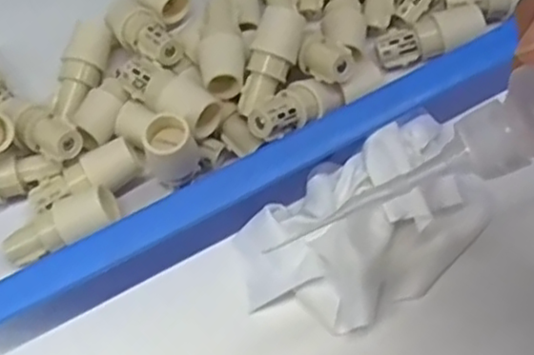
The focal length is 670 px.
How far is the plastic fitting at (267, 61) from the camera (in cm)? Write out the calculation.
Opposite edges: (278, 5), (246, 117)
Physical size: about 5.5 cm
Size in the image = sqrt((278 - 246)^2 + (117 - 5)^2) = 116 px
Distance = focal length * physical size / size in the image = 670 * 5.5 / 116 = 31.8 cm
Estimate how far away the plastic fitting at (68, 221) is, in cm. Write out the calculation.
Opposite edges: (4, 253), (115, 197)
Physical size: about 5.7 cm
Size in the image = sqrt((115 - 4)^2 + (253 - 197)^2) = 124 px
Distance = focal length * physical size / size in the image = 670 * 5.7 / 124 = 30.8 cm
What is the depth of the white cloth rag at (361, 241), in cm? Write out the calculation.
Opposite edges: (250, 310), (457, 178)
Physical size: about 11.1 cm
Size in the image = sqrt((457 - 250)^2 + (310 - 178)^2) = 246 px
Distance = focal length * physical size / size in the image = 670 * 11.1 / 246 = 30.2 cm
